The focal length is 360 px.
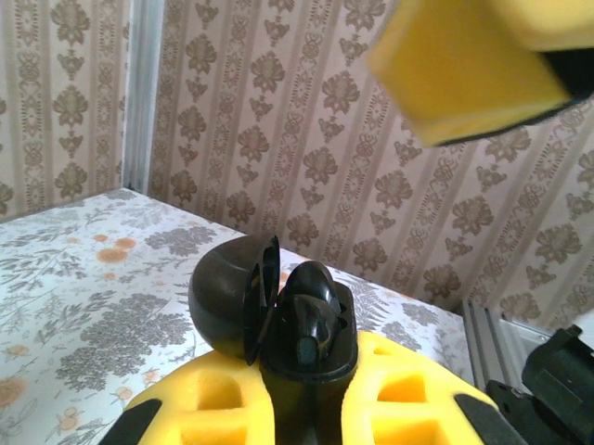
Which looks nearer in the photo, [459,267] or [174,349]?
[174,349]

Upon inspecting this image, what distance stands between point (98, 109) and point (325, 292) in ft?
2.429

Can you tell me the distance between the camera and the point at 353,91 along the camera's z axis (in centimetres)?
62.0

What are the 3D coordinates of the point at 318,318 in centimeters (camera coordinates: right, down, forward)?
(0.4, 2.0, 7.5)

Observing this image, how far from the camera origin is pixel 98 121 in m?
0.686

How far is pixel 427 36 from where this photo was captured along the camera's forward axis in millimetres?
64

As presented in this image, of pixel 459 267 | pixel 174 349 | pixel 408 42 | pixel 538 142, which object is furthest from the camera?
pixel 459 267

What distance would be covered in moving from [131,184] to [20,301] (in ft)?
1.428

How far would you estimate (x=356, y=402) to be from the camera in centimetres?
6.0

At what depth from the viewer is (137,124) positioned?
2.470 feet

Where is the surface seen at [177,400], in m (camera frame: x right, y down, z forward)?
(-0.021, 0.030, 0.061)

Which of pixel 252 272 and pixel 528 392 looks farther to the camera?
pixel 528 392

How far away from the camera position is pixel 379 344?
0.082 metres

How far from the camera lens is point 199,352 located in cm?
40.5

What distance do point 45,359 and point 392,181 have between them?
54.9 centimetres

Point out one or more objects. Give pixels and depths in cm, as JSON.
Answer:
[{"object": "black charging case", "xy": [320, 363], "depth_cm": 6.9}]

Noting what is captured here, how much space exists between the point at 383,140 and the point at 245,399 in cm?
61.3

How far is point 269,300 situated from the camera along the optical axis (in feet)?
0.289
